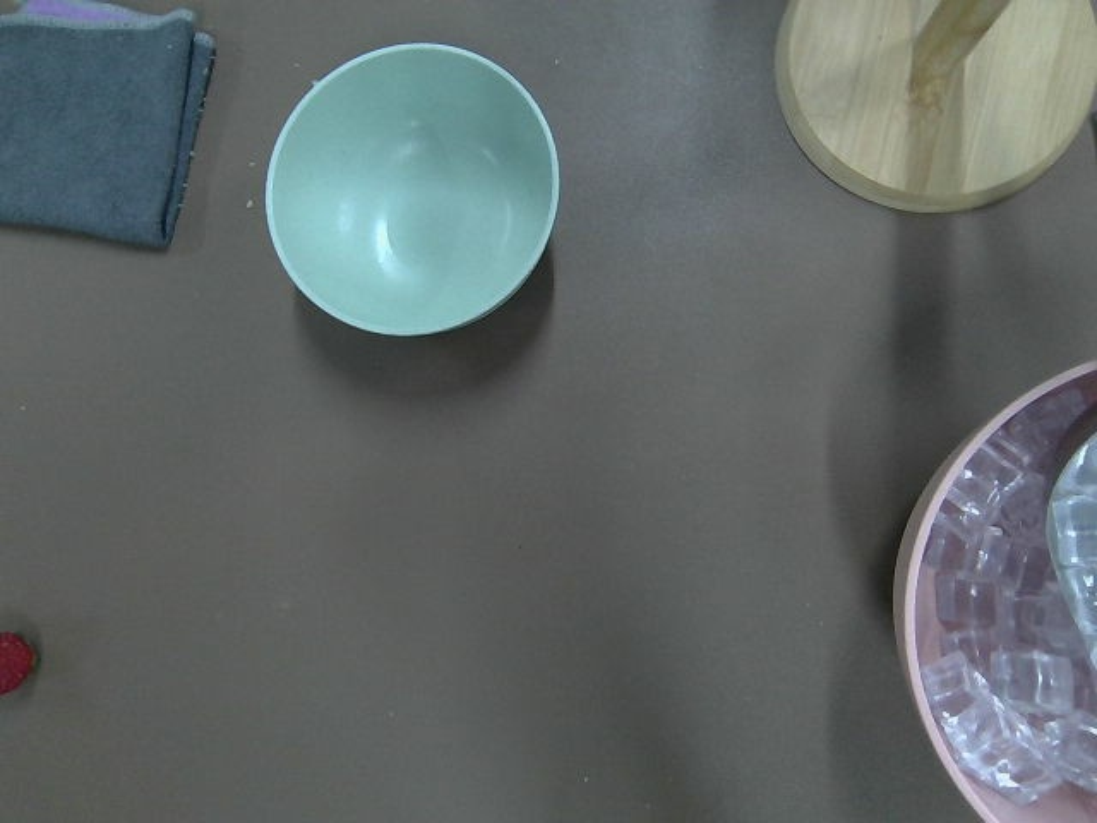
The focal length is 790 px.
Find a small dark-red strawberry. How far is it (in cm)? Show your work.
Position in the image: (17, 655)
Endpoints: (17, 635), (17, 686)
Size in the image = 686 - 635 = 51 px
Actual size: about 2.5 cm
Depth = focal length * actual size / size in the image = 790 * 2.5 / 51 = 38.7 cm
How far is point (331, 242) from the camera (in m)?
0.385
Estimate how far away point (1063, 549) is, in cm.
28.5
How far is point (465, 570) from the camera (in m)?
0.393
